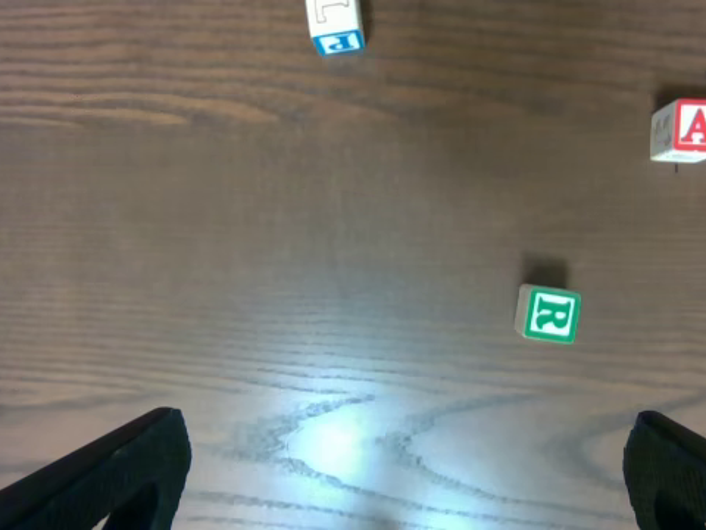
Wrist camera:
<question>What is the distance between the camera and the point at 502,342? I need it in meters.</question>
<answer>0.303 m.</answer>
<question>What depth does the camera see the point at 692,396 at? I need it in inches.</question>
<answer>11.2 in.</answer>
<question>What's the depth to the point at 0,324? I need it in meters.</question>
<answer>0.356 m.</answer>
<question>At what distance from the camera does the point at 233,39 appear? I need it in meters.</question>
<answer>0.324 m.</answer>
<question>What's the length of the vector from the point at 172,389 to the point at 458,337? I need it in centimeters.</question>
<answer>19.7 cm.</answer>
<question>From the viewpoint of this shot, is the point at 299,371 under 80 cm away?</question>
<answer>Yes.</answer>
